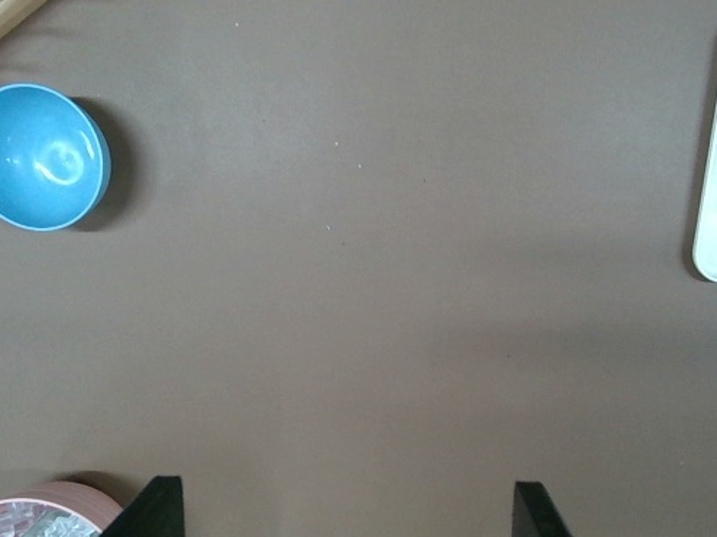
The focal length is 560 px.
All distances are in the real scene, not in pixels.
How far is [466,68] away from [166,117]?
0.304 meters

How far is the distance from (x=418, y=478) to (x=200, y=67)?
49.8 cm

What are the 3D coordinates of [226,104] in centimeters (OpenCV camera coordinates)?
(-13.2, -16.4, 57.9)

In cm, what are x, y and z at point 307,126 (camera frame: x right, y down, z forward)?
(-5.1, -14.3, 57.7)

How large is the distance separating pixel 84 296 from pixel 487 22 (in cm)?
50.7

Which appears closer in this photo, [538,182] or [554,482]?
[538,182]

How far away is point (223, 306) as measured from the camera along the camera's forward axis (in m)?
0.611

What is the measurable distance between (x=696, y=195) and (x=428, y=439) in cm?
38.5

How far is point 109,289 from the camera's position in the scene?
0.616 m

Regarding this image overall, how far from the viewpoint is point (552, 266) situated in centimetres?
58.3

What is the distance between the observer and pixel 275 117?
1.896 ft

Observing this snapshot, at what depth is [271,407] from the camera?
2.051 feet

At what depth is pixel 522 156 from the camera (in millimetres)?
568

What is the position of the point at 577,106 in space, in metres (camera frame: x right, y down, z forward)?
(0.219, -0.162, 0.558)

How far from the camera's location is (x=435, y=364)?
60.6cm

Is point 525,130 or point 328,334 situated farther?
point 328,334

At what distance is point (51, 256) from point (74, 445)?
219 millimetres

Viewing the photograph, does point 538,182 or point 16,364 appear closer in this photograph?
point 538,182

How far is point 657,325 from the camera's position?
585 millimetres

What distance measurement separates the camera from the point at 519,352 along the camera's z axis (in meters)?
0.599

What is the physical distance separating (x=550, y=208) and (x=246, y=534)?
0.508m
